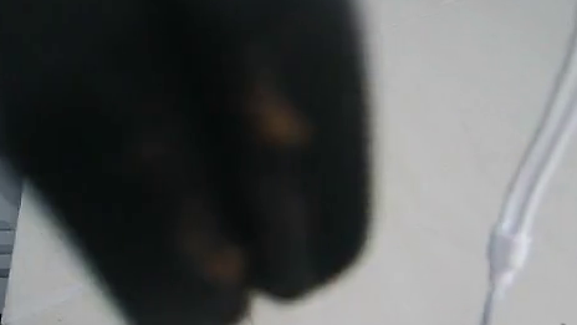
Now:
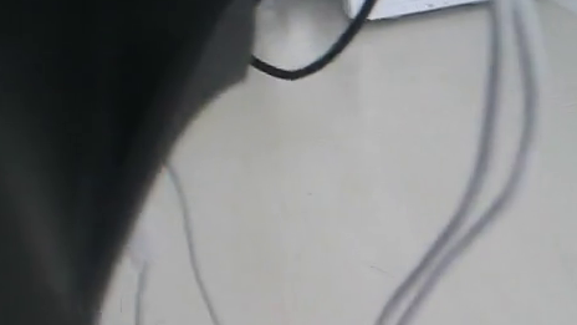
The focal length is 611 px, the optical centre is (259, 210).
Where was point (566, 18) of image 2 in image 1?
out of view
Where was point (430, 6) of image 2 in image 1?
out of view
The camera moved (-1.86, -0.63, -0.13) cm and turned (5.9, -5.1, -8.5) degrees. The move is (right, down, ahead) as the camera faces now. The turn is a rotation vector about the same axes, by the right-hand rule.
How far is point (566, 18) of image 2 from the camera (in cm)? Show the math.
In image 1: out of view, so can't triangulate
Estimated depth ≈ 100.7 cm
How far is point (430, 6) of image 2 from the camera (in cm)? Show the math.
In image 1: out of view, so can't triangulate
Estimated depth ≈ 112.8 cm
